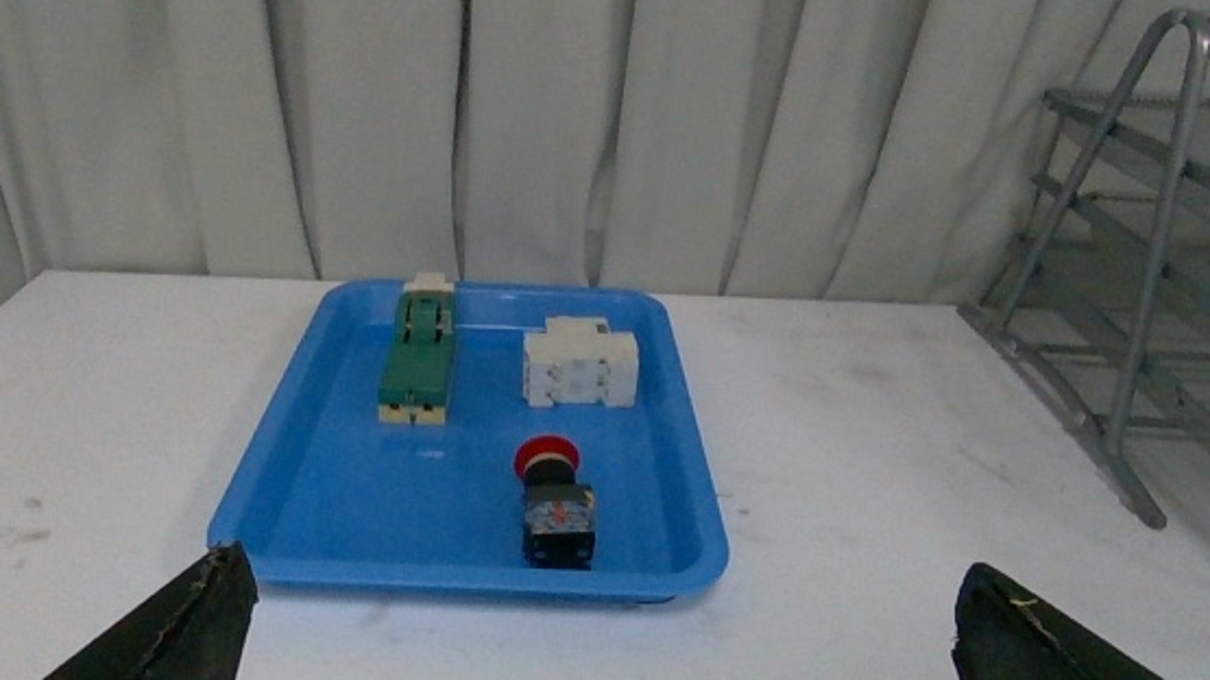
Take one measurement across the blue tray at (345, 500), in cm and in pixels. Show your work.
Physical span ≈ 25.9 cm
Edges: (256, 430), (702, 449)
Span in pixels = √((702 - 256)² + (449 - 430)²) = 446 px
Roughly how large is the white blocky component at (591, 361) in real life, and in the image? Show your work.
Physical span ≈ 7.7 cm
Edges: (524, 361), (637, 361)
Span in pixels = 637 - 524 = 113 px
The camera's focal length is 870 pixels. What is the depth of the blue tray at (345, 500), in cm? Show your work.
Distance = focal length · physical span / span in pixels = 870 · 25.9 / 446 = 50.5 cm
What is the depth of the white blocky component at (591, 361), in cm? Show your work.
Distance = focal length · physical span / span in pixels = 870 · 7.7 / 113 = 59.3 cm
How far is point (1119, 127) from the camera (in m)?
0.566
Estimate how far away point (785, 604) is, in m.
0.449
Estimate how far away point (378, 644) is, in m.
0.419
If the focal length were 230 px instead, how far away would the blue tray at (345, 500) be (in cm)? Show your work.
Distance = focal length · physical span / span in pixels = 230 · 25.9 / 446 = 13.4 cm
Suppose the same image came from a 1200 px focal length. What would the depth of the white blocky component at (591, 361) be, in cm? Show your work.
Distance = focal length · physical span / span in pixels = 1200 · 7.7 / 113 = 81.8 cm
